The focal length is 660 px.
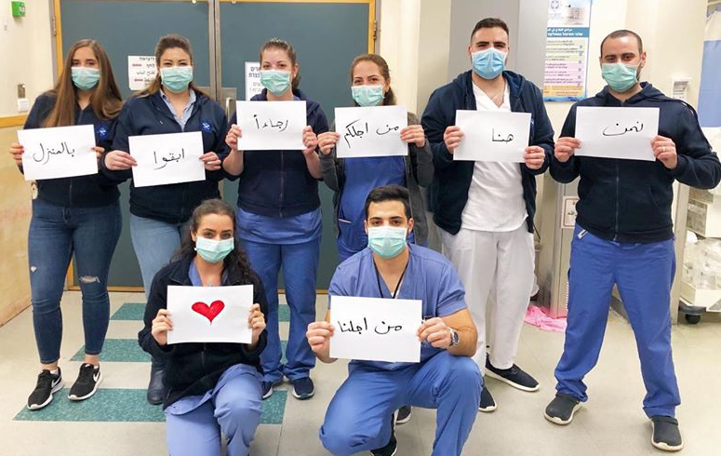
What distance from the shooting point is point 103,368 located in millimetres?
3295

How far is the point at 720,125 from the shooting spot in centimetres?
527

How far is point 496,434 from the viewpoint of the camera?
107 inches

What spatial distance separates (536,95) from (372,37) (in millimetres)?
1717

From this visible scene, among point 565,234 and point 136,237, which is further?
point 565,234

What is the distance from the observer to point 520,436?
107 inches

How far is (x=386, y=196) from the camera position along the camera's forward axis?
2.25m

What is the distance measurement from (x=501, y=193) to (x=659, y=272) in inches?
27.2

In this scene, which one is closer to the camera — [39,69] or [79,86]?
[79,86]

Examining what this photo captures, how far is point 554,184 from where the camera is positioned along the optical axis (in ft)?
13.6

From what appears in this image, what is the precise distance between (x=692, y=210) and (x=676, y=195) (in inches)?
13.2

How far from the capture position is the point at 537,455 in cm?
257

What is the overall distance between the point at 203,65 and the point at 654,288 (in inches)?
119

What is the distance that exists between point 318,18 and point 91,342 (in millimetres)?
2429

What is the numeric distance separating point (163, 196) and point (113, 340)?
4.33 ft

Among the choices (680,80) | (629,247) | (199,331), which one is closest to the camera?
(199,331)

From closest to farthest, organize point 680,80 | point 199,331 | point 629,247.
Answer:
point 199,331 → point 629,247 → point 680,80

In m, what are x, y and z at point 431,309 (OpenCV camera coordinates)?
(0.24, 0.28, 2.26)

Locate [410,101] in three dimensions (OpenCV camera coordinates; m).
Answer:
(0.28, -0.70, 3.66)

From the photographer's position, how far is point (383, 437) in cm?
231

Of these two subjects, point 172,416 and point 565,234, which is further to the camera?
point 565,234

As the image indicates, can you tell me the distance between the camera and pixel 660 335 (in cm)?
263

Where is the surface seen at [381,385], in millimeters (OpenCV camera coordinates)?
(74, 546, 2270)
